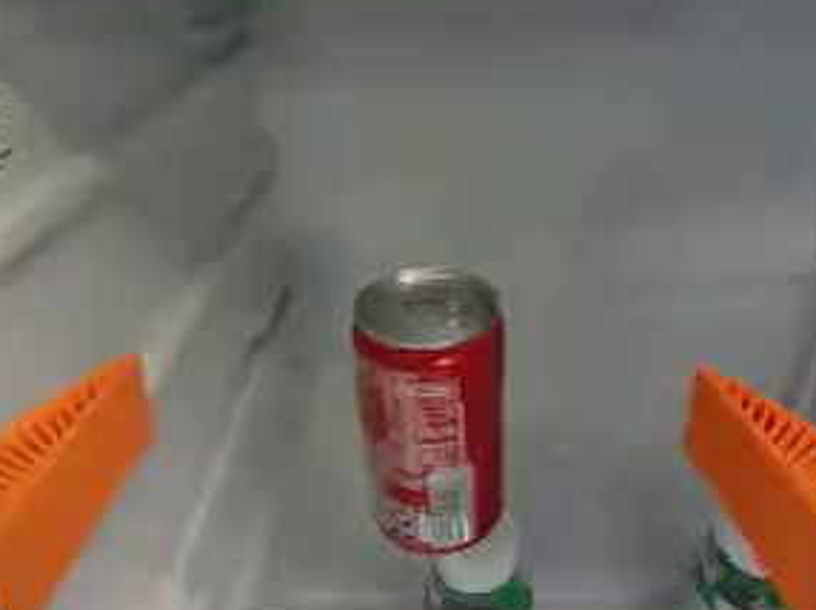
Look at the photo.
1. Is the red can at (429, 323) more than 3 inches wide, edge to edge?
no
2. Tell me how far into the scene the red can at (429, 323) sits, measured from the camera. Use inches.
approx. 9.6 inches
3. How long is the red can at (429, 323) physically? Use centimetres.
approx. 11.2 centimetres
